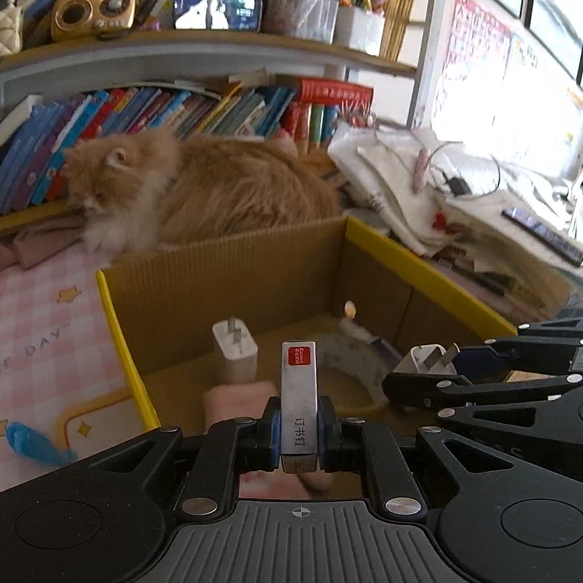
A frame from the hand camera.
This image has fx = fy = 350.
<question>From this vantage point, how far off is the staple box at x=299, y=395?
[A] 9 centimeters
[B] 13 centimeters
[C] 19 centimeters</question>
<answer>[B]</answer>
